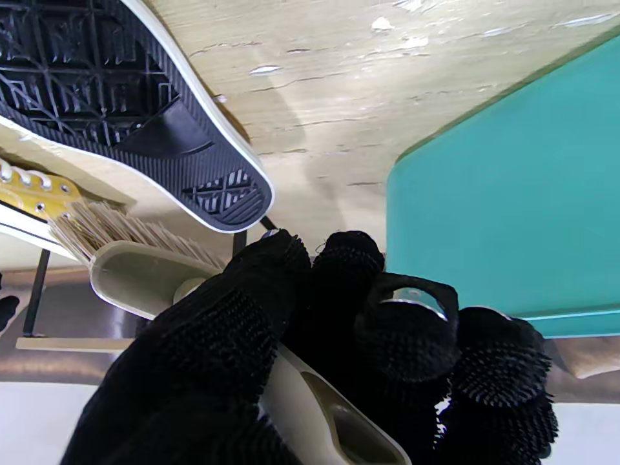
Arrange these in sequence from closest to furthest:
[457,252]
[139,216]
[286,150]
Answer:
[457,252], [286,150], [139,216]

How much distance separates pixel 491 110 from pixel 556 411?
412 millimetres

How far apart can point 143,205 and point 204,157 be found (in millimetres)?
241

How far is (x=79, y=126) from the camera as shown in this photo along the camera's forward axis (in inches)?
6.78

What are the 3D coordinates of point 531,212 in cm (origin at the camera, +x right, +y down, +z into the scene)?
(12.4, -1.1, 20.7)

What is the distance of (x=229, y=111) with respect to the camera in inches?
10.28

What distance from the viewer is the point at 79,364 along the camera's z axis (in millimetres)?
580

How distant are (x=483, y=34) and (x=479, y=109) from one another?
0.215ft

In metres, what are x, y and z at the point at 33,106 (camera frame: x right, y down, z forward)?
(-0.130, -0.059, 0.158)

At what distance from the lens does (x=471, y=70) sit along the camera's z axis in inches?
8.89

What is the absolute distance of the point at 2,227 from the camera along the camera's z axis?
0.987 feet

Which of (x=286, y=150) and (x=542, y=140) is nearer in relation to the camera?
(x=542, y=140)

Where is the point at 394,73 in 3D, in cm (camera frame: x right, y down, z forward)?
(5.2, -9.9, 22.9)

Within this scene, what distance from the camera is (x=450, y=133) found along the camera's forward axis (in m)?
0.271

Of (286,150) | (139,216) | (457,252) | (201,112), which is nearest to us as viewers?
(201,112)

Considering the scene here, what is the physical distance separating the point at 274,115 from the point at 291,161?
66 millimetres

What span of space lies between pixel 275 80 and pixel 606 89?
0.181 meters

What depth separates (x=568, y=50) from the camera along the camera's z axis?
8.33 inches

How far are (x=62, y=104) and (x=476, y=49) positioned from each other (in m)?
0.223

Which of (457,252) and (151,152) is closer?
(151,152)

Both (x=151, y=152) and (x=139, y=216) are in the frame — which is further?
(x=139, y=216)

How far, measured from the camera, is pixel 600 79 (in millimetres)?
197

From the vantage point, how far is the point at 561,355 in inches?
18.70
